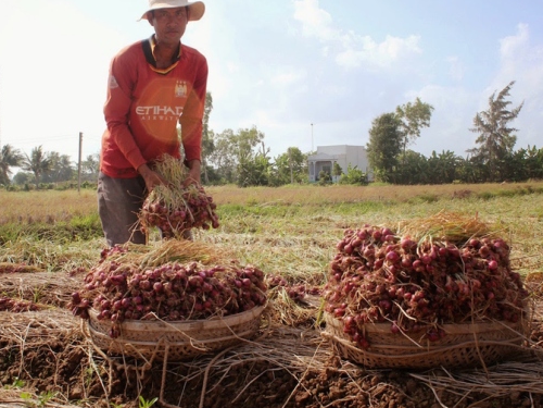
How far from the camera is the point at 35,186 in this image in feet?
146

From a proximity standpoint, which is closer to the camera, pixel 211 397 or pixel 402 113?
pixel 211 397

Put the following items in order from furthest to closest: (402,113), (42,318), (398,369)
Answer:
1. (402,113)
2. (42,318)
3. (398,369)

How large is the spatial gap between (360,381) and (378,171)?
130ft

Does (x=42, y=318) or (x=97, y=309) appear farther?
(x=42, y=318)

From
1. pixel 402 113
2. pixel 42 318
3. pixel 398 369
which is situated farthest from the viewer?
pixel 402 113

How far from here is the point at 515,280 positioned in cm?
251

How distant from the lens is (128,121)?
12.2ft

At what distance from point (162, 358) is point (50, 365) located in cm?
79

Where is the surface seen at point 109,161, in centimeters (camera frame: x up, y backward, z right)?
(31, -375, -117)

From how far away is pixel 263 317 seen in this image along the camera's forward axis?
10.9 feet

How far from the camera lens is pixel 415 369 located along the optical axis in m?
2.41

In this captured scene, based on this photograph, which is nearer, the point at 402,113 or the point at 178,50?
the point at 178,50

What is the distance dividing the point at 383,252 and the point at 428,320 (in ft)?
1.16

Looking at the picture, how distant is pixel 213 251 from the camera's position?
10.4 feet

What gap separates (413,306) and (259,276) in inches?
41.6

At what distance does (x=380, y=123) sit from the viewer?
43152 mm

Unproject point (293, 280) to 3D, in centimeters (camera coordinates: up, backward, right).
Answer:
(-73, -505, 21)

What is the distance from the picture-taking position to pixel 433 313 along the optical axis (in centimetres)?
226

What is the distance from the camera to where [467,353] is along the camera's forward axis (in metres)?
2.34

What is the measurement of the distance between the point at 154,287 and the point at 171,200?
3.01 ft

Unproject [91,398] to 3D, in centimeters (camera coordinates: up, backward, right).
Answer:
(-100, -269, -93)

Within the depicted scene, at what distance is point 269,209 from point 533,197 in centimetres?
1199
